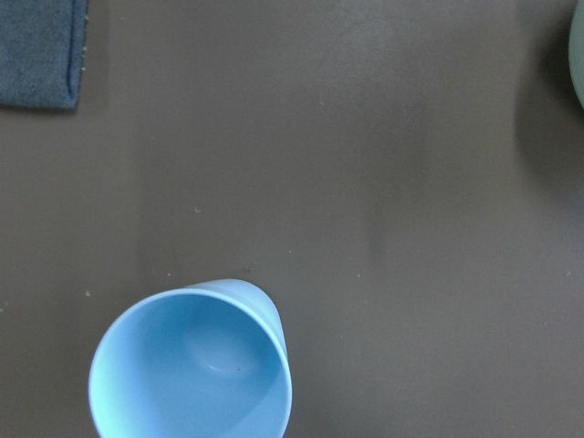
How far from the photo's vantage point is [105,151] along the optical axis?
245 mm

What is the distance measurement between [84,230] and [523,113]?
25.8 cm

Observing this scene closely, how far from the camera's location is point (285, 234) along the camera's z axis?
241 millimetres

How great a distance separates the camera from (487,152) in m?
0.234

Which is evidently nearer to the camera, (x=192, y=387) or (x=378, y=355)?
(x=192, y=387)

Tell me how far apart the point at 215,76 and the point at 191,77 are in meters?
0.014

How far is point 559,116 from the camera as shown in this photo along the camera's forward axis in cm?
23.2

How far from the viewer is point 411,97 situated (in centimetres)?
23.6

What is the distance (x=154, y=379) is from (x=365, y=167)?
0.503 feet

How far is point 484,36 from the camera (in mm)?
234

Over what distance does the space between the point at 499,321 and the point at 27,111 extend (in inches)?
11.71

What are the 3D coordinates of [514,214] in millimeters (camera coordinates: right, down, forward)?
(123, -2, 234)

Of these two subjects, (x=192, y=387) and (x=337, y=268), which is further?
(x=337, y=268)

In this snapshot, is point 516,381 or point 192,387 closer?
point 192,387

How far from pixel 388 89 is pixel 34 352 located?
257mm

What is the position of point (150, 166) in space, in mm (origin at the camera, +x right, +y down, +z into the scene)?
(-83, -30, 244)

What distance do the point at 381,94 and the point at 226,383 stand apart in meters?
0.181

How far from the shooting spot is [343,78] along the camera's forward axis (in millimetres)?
238

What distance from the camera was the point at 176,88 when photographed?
24.3 centimetres

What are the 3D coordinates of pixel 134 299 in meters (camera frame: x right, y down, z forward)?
(-0.093, 0.048, 0.247)

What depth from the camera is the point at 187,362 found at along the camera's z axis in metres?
0.228
